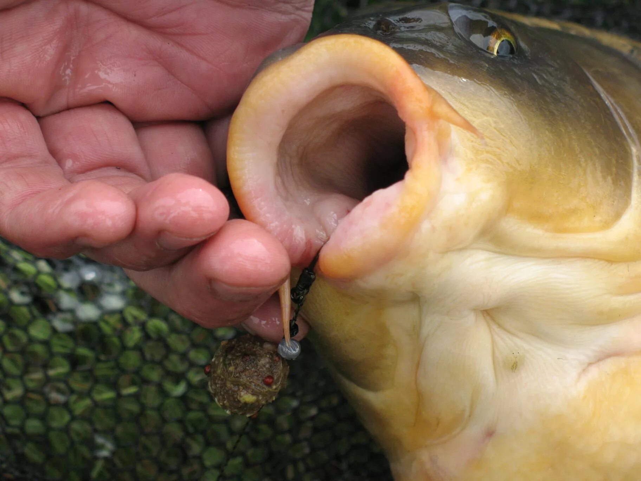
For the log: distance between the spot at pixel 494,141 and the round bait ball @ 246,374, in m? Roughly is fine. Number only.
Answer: 0.08
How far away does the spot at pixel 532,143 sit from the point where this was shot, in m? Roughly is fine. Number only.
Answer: 0.21
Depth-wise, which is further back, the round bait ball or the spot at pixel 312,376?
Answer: spot at pixel 312,376
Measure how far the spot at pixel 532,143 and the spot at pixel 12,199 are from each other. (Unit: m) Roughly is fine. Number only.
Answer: 0.11
